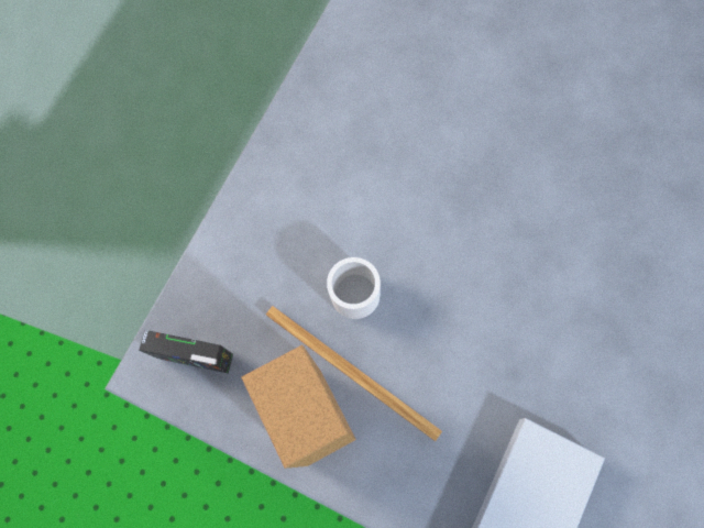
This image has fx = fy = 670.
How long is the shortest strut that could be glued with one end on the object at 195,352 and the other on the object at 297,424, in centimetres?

around 4.3 cm

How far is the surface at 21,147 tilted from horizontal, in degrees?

around 90°

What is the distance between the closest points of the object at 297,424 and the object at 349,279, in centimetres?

around 4.9 cm

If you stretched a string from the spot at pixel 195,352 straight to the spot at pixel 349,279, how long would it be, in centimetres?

around 14.3 cm

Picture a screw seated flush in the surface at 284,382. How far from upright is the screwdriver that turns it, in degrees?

around 0°

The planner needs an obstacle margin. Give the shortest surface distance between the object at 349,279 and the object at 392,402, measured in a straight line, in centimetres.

around 2.9 cm

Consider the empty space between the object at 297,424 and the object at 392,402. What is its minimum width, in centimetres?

around 0.9 cm

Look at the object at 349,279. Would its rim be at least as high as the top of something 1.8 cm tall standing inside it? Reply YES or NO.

YES

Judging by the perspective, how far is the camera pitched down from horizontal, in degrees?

around 73°

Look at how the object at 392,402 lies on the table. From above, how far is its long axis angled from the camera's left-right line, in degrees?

around 37°

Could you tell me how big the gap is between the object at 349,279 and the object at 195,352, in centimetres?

around 9.3 cm

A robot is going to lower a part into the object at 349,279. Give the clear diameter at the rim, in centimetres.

around 3.5 cm

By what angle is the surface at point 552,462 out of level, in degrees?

around 0°

